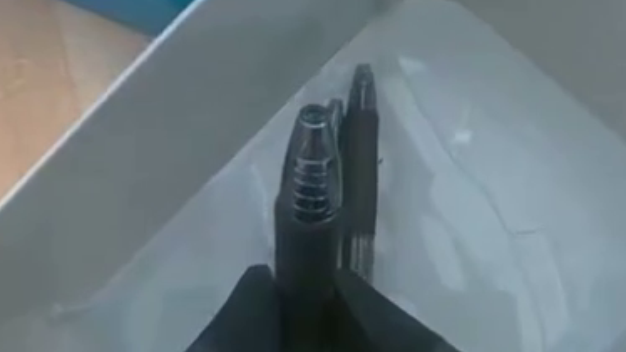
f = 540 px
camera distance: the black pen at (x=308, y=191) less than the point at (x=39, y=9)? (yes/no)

yes

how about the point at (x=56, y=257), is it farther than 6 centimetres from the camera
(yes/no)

yes

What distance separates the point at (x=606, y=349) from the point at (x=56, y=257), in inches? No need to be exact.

6 inches

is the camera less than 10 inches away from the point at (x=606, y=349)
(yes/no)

yes

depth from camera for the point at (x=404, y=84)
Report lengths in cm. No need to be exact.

19 centimetres

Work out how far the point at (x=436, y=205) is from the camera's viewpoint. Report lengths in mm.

181 millimetres

